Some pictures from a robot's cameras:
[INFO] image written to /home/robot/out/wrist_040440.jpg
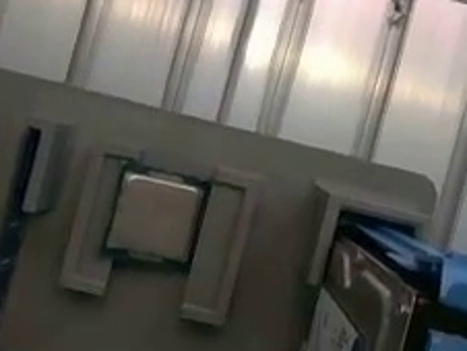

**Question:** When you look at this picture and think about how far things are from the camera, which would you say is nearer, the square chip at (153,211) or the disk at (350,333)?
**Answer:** the disk

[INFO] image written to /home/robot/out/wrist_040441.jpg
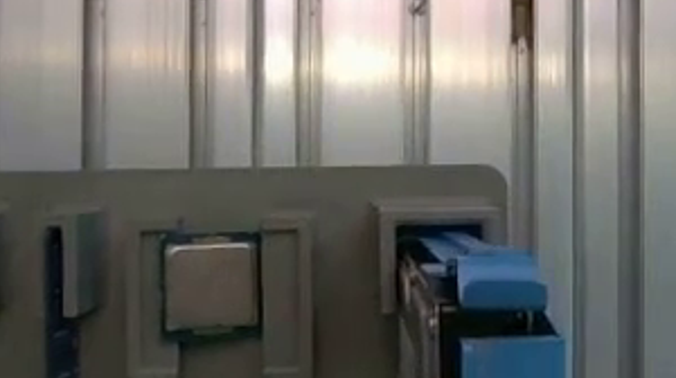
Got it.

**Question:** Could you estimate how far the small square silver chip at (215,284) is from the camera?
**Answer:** 0.313 metres

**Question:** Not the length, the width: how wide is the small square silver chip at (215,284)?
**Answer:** 0.033 metres

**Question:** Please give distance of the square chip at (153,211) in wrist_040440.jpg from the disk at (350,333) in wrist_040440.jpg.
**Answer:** 0.111 metres

